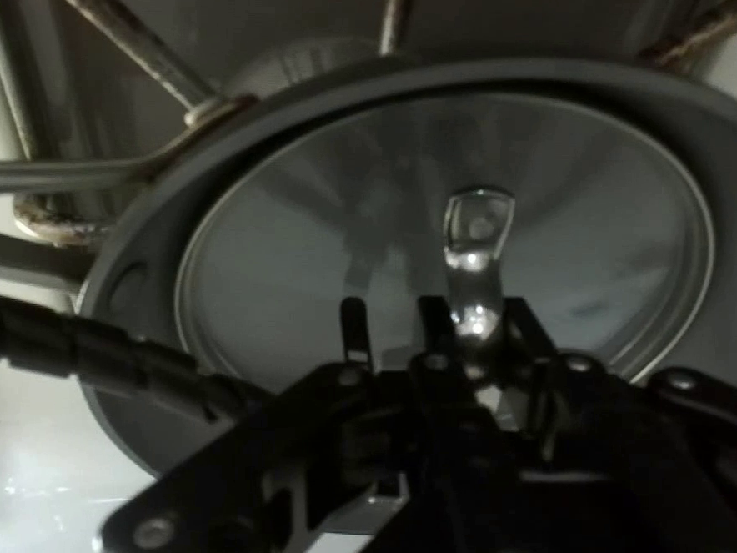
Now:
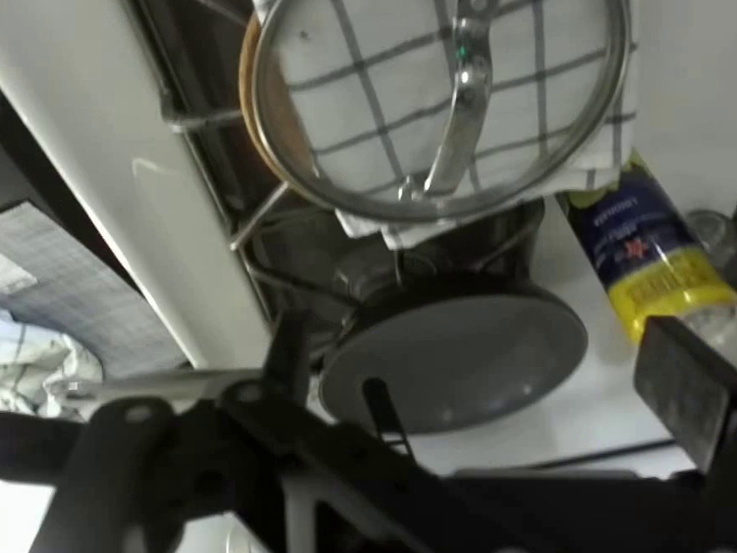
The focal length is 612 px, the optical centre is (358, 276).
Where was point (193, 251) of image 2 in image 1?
out of view
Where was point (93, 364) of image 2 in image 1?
out of view
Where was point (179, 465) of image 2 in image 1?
on the gripper
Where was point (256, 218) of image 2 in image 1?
out of view
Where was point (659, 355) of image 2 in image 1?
on the gripper
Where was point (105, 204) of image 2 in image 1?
out of view
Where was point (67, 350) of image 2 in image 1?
out of view
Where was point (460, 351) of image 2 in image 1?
hidden
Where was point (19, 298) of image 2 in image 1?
out of view
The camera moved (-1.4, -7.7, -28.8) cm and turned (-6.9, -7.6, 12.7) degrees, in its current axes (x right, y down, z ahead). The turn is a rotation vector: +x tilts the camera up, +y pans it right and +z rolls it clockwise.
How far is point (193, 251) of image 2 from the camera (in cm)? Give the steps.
Same point in image 1: out of view, so can't triangulate
Depth by eye ≈ 43.5 cm
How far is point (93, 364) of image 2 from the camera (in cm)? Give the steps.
Same point in image 1: out of view, so can't triangulate
Depth by eye ≈ 79.0 cm
